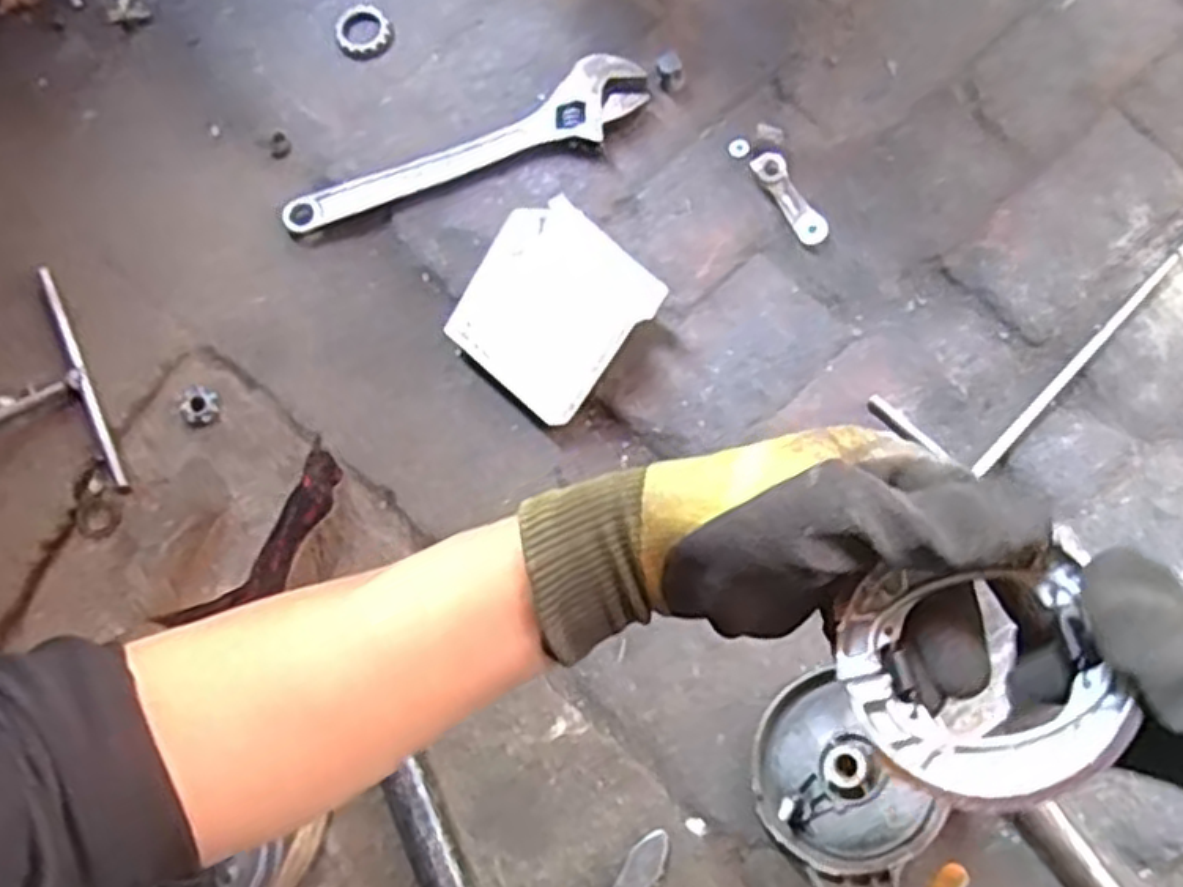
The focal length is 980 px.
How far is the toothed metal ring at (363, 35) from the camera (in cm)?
77.0
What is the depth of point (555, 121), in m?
0.73
